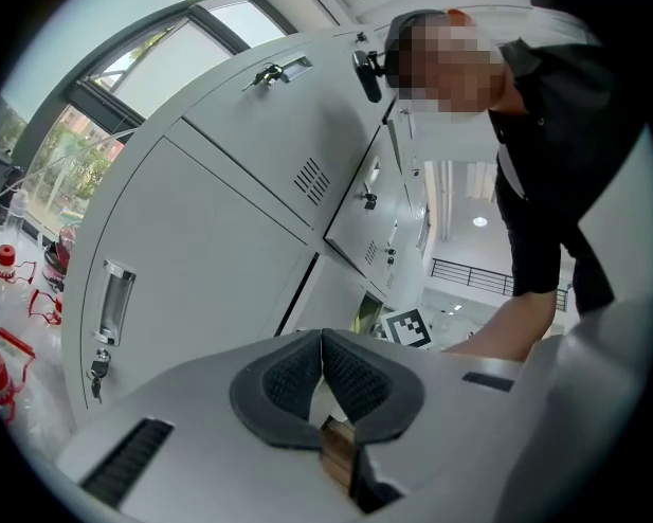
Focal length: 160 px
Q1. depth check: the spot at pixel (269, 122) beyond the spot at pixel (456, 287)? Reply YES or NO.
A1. NO

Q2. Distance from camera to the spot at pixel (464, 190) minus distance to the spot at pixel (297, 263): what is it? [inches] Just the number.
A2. 132.7

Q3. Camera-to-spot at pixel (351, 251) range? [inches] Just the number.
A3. 15.2

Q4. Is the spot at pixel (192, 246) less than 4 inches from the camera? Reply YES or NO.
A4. NO

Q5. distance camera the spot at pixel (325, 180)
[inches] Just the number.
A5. 11.4

